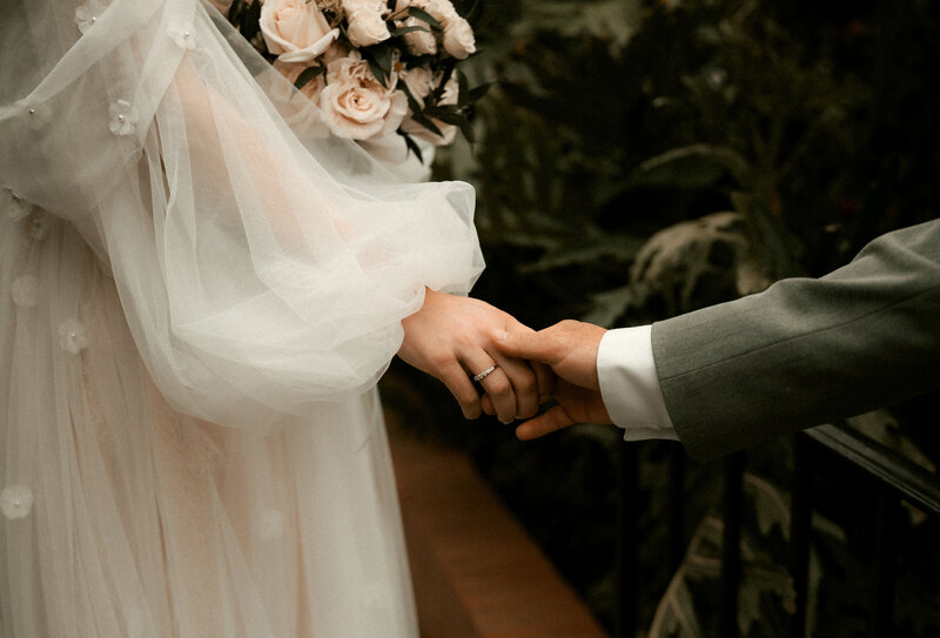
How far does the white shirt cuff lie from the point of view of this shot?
1.093 m.
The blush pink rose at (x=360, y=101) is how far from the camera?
1.098 m.
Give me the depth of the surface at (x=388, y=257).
1.043 m.
